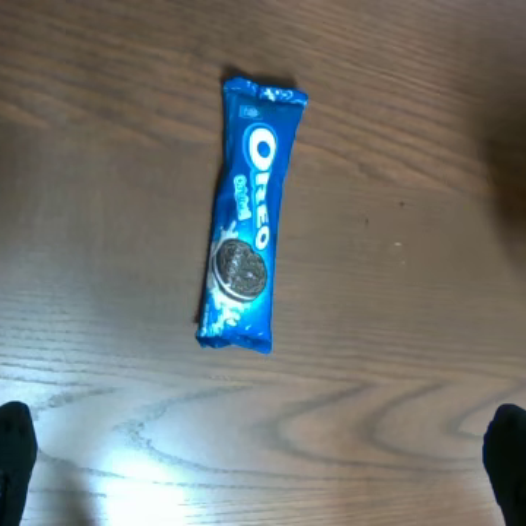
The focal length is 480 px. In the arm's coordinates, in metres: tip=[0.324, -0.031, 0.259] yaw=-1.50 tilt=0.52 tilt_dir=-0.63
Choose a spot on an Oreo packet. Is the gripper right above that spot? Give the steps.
Oreo packet: at (263, 108)
Where the gripper would land: (128, 284)
Error right in the picture ≈ 0.093 m
Error up in the picture ≈ 0.128 m
Picture right, in the arm's axes = (cos(yaw), sin(yaw)) = (cos(-1.50), sin(-1.50)) = (0.071, -0.997)
Picture up, in the arm's axes = (-sin(yaw), cos(yaw)) = (0.997, 0.071)
Move = error right × picture right + error up × picture up = 0.093 × (0.071, -0.997) + 0.128 × (0.997, 0.071) = (0.134, -0.084) m
New position = tip + move = (0.324, -0.031) + (0.134, -0.084) = (0.458, -0.115) m
Distance to move = √(0.134² + (-0.084)²) = 0.158 m
Lined up (within 0.02 m)? 0.158 ≥ 0.02, so no
